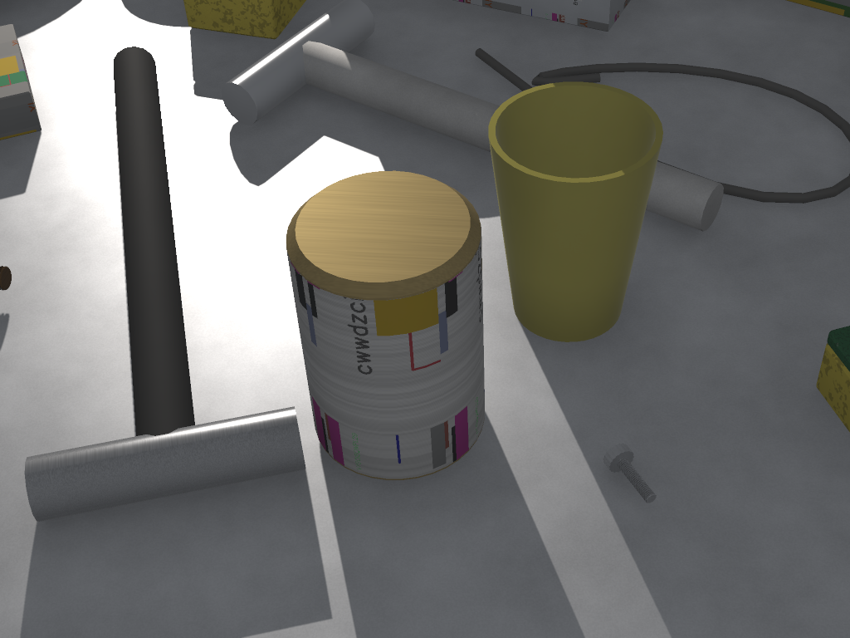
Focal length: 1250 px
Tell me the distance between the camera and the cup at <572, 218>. 51.3 cm
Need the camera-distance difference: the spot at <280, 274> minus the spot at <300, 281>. 15.8 cm
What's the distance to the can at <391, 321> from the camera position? 45.2 cm
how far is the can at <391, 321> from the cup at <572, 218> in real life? 10.4 cm
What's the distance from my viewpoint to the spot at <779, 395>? 54.4 cm
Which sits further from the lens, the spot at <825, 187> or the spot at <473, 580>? The spot at <825, 187>
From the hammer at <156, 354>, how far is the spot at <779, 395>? 27.3 cm
